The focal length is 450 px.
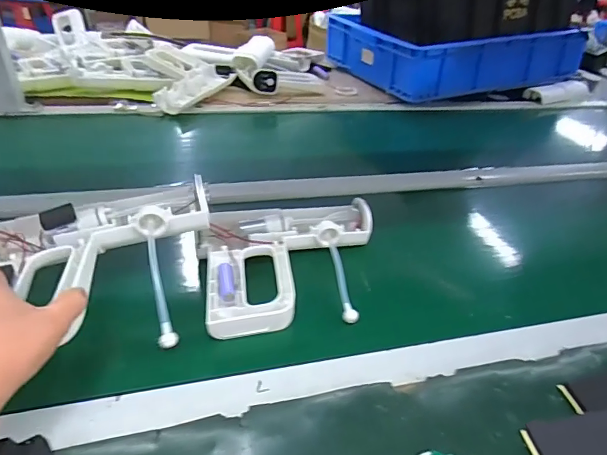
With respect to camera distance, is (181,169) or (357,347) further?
(181,169)

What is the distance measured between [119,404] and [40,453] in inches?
3.21

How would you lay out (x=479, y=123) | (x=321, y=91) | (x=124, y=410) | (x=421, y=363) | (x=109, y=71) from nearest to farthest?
(x=124, y=410)
(x=421, y=363)
(x=109, y=71)
(x=321, y=91)
(x=479, y=123)

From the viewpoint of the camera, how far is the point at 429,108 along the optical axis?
3.557 feet

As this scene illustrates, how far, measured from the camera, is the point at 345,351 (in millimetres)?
466

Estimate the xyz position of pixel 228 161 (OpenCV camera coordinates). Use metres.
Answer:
(-0.172, -0.152, 1.067)

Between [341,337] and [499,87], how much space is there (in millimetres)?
913

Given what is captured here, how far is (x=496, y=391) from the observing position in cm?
38.6

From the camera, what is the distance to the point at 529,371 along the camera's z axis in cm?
40.2

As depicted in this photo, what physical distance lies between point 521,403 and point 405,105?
77.1 cm

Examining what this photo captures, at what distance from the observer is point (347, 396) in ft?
1.20

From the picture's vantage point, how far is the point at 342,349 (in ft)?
1.53

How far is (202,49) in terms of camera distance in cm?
110.3

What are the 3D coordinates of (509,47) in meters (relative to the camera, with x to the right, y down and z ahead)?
(0.489, -0.427, 1.056)

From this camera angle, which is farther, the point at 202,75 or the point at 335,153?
the point at 335,153

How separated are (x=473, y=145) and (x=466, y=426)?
1029mm

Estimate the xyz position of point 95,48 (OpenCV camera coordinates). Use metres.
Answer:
(-0.494, -0.424, 1.127)

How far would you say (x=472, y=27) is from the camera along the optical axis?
100.6 centimetres

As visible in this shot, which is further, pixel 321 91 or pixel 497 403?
pixel 321 91

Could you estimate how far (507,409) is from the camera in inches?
14.68

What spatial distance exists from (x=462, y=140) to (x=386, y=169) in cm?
21.9

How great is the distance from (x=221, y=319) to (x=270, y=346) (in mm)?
63

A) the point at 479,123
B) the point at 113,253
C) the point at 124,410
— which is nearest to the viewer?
the point at 124,410
